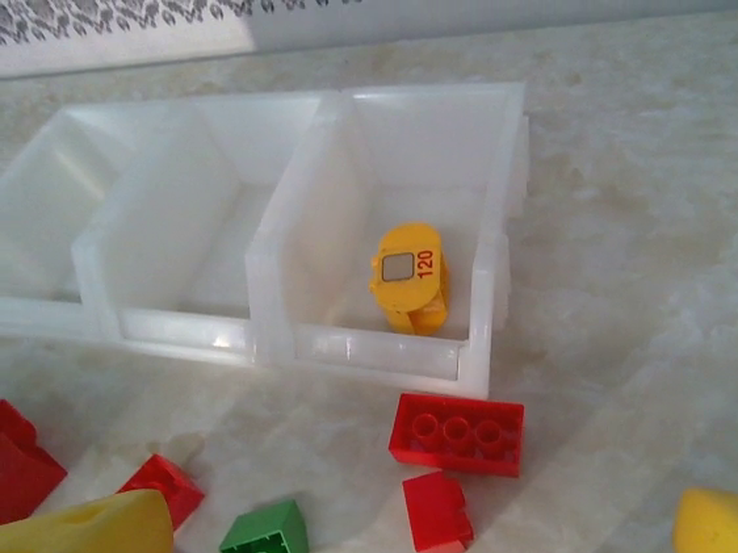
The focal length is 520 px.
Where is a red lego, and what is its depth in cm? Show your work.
Pixel: (456, 434)
Opposite edges: (393, 428), (520, 440)
Apparent size = √((520 - 393)² + (440 - 428)²) = 128 px
True size ≈ 6.3 cm
Depth = focal length × true size / apparent size = 520 × 6.3 / 128 = 25.6 cm
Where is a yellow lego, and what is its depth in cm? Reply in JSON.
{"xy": [410, 283], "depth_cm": 29.4}
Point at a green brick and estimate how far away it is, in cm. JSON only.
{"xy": [264, 548], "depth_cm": 24.1}
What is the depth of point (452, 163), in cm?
35.9
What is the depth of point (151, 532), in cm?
8.7
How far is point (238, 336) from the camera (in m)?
0.29
